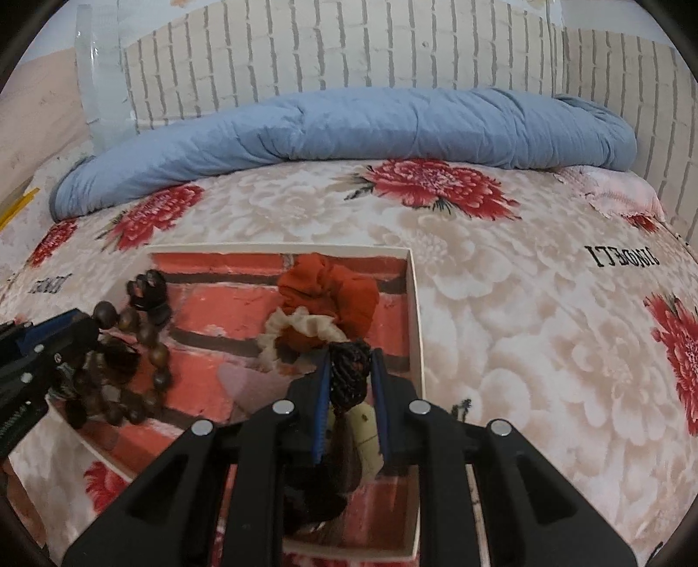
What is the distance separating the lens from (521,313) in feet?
0.686

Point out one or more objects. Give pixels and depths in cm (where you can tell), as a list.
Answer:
- orange scrunchie (331, 288): 20.4 cm
- pink pillow (620, 192)
- black braided cord knot (347, 370)
- cream scrunchie (302, 327): 16.8 cm
- rolled blue quilt (349, 127): 48.7 cm
- white brick-pattern wall (340, 47)

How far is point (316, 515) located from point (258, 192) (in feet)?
1.511

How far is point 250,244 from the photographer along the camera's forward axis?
26.1 cm

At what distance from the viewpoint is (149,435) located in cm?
14.1

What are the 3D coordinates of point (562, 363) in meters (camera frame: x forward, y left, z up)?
(0.168, -0.180, -0.065)

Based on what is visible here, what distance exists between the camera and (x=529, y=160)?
48.2cm

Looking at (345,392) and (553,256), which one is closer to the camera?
(345,392)

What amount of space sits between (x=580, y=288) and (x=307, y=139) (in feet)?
1.779

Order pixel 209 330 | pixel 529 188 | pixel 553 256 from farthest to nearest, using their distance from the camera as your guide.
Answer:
pixel 529 188 → pixel 553 256 → pixel 209 330

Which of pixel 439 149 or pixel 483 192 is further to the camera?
pixel 439 149

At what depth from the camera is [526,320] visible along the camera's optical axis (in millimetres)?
204

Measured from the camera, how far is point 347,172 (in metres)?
0.481

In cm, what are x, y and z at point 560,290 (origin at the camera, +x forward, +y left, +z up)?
(22.6, -22.8, -0.5)

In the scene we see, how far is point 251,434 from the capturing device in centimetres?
6.4

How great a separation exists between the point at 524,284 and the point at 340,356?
220mm

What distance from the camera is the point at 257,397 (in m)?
0.162

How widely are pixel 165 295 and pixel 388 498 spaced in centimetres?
26.6
